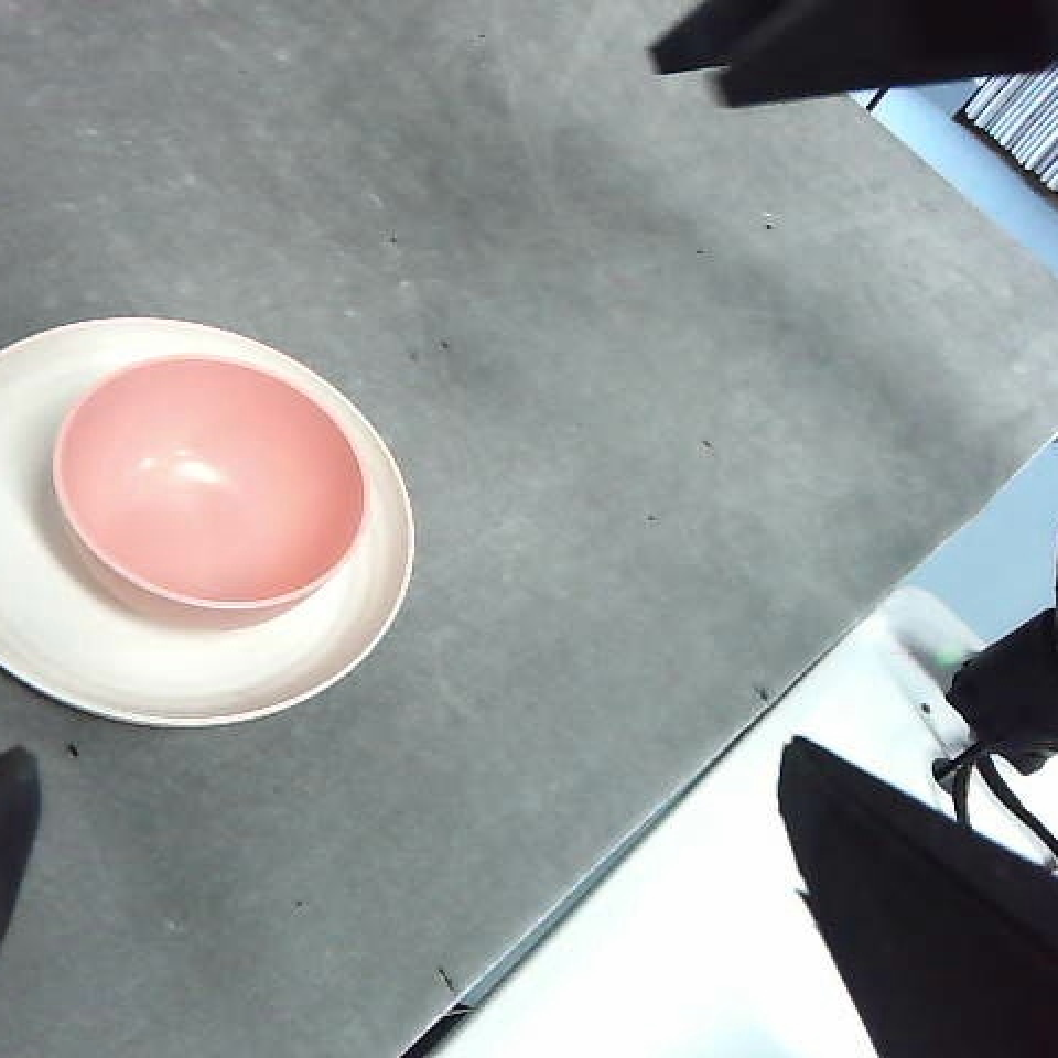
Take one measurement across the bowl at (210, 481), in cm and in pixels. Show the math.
Actual span ≈ 12.5 cm
Edges: (56, 481), (362, 481)
Span in the image = 362 − 56 = 306 px
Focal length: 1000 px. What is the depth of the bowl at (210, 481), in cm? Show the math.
Distance = focal length × actual span / span in the image = 1000 × 12.5 / 306 = 40.8 cm
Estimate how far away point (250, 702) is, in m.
0.395
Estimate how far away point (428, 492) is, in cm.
49.5
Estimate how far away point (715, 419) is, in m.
0.603
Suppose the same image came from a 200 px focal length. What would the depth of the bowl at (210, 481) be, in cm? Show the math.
Distance = focal length × actual span / span in the image = 200 × 12.5 / 306 = 8.2 cm
